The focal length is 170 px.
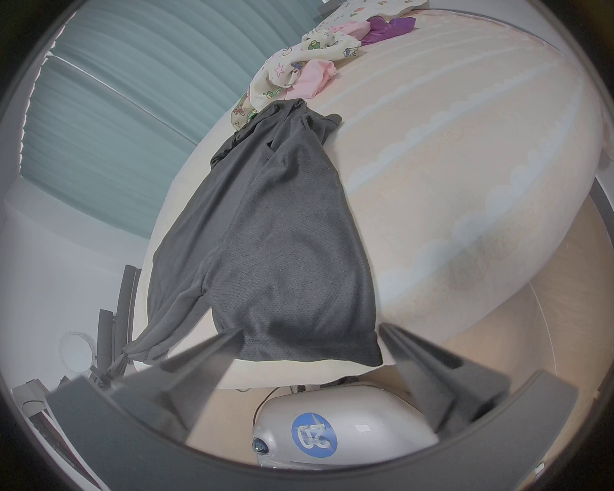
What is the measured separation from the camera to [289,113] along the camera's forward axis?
21.8 cm

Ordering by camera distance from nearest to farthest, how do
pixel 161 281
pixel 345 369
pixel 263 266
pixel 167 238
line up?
1. pixel 345 369
2. pixel 263 266
3. pixel 161 281
4. pixel 167 238

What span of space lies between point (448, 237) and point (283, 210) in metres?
0.114

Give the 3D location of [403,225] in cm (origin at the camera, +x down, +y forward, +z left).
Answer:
(-1.2, 8.9, -5.7)

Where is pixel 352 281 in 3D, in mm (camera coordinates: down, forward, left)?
(20, 93, -26)

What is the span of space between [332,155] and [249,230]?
10.3cm

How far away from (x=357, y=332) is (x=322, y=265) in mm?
46

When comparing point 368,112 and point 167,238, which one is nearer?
point 368,112

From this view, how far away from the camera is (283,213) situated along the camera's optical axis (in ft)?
0.429

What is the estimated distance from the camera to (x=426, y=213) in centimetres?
8.3

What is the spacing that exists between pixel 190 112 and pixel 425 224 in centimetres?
182.0

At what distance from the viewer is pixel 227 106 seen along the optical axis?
42.74 inches

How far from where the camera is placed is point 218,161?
32.3 centimetres

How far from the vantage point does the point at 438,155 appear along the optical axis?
8.7 centimetres

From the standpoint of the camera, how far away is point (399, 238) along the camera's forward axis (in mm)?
88

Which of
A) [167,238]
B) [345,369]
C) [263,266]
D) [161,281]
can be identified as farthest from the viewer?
[167,238]

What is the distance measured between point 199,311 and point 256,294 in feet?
0.361

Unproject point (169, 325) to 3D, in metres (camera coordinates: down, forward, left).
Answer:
(0.113, 0.179, 0.196)

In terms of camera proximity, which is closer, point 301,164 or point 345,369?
point 345,369

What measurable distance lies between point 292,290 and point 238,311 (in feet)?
0.174

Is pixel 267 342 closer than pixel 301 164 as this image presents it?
Yes

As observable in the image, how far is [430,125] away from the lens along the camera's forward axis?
0.095 metres

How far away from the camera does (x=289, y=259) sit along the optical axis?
11.9cm
